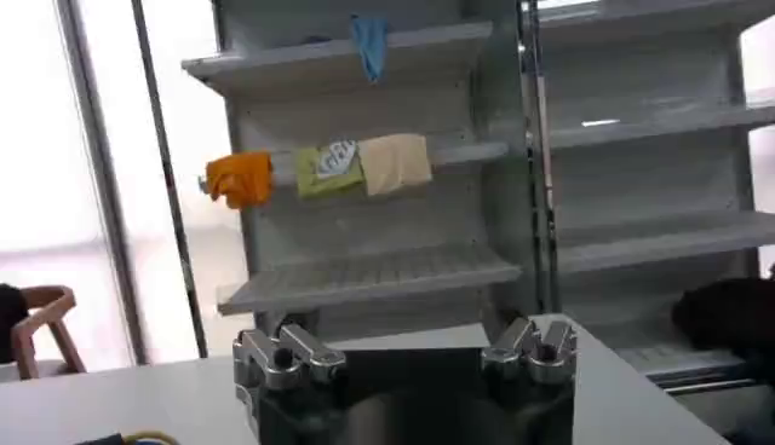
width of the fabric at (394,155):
7.2 inches
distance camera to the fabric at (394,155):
45.0 inches
